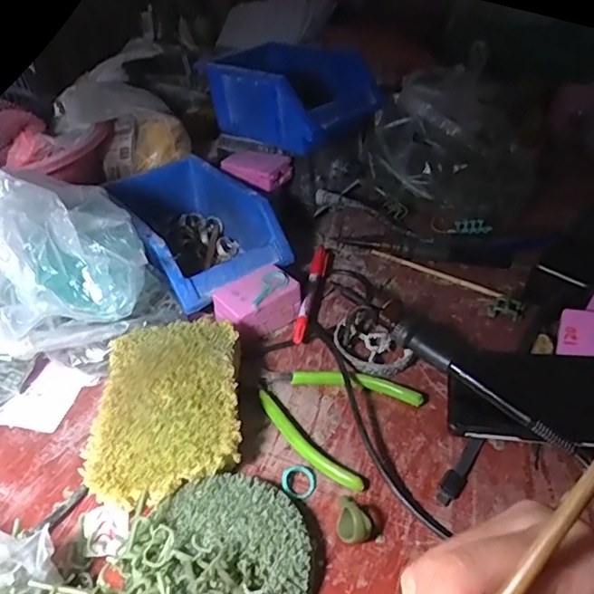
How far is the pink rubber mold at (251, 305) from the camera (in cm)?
46.2
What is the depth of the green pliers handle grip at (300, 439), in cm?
36.8
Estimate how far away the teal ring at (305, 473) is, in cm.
34.5
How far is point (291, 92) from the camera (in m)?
0.551
